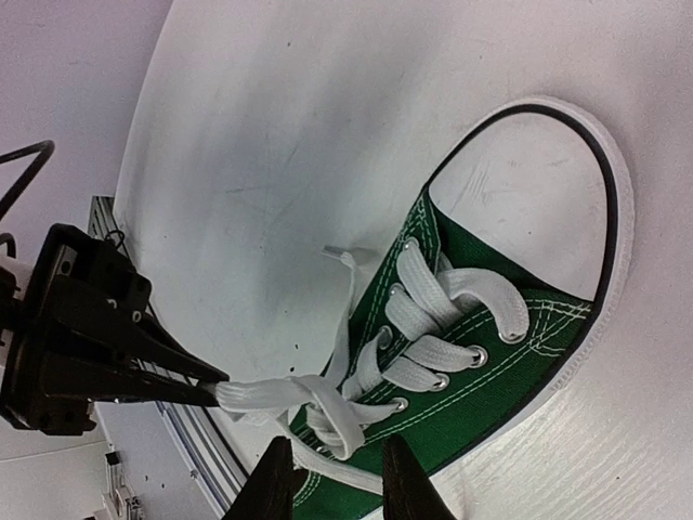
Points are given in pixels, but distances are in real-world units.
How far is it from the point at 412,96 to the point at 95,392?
0.20 meters

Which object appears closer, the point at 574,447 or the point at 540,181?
the point at 540,181

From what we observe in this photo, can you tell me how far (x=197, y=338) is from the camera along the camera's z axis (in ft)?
1.11

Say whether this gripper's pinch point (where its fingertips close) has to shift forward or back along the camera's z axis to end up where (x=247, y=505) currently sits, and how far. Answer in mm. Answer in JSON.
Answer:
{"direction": "back", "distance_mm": 32}

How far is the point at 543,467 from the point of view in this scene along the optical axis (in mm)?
135

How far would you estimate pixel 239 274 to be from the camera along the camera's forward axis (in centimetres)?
28.3

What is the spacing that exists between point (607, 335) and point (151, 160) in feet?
1.59

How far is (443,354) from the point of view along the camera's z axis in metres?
0.12

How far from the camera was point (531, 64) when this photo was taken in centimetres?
13.5

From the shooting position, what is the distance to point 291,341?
0.801ft

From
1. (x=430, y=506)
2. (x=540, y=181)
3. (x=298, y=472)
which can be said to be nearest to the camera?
(x=430, y=506)

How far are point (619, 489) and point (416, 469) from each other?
123 millimetres

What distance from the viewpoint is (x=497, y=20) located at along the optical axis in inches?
5.58

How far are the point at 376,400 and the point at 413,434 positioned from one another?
3.1 cm

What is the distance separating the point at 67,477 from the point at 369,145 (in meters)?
2.12

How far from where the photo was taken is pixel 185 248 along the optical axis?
1.143 ft

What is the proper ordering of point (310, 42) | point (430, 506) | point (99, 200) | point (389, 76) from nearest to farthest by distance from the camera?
point (430, 506)
point (389, 76)
point (310, 42)
point (99, 200)

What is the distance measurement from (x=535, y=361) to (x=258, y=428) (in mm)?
235

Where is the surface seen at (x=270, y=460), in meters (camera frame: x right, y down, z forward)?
(-0.016, 0.047, 0.078)

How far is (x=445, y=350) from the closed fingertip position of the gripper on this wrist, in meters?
0.05

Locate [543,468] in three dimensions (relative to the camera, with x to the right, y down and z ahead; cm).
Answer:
(9.3, 9.5, 13.5)

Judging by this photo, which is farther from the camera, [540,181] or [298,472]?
[298,472]

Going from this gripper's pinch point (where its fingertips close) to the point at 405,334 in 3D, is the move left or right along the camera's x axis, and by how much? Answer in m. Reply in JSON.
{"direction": "right", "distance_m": 0.021}

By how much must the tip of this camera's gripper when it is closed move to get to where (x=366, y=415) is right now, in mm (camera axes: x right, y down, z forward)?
(8, 5, 33)

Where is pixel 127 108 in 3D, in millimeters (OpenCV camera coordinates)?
(-330, -237, 487)

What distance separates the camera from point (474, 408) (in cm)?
12.8

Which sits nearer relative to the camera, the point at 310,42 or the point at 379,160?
the point at 379,160
